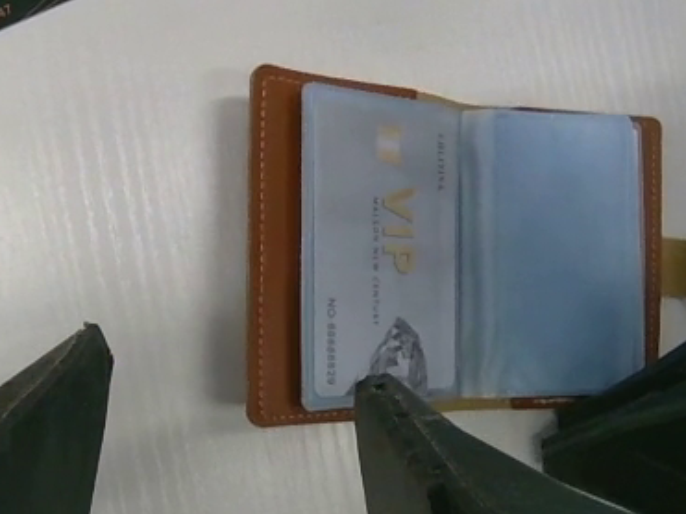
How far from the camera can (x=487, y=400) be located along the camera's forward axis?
0.249m

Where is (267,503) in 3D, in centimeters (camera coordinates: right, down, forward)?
(-2.4, 7.8, 22.3)

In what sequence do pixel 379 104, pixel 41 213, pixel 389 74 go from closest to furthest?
1. pixel 41 213
2. pixel 379 104
3. pixel 389 74

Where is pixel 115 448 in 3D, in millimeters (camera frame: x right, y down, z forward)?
(-68, 57, 207)

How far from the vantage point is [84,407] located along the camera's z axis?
5.19 inches

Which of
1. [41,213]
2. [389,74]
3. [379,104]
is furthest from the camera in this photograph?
[389,74]

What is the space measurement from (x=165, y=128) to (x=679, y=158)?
7.66 inches

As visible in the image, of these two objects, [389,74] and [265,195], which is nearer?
[265,195]

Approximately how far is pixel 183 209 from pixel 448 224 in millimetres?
84

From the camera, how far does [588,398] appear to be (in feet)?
0.820

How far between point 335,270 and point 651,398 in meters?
0.098

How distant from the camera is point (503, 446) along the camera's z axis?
0.839ft

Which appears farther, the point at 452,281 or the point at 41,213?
the point at 452,281

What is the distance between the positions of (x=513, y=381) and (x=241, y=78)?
132 mm

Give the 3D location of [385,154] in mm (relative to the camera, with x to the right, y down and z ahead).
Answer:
(12, -31, 227)

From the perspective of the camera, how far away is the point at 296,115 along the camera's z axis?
0.709 feet

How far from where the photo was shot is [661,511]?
0.227m

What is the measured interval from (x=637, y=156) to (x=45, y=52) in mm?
200

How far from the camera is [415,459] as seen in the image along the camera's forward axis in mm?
99

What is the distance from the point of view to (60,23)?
210mm

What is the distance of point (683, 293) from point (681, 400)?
9.5 cm

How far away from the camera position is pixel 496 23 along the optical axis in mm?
265
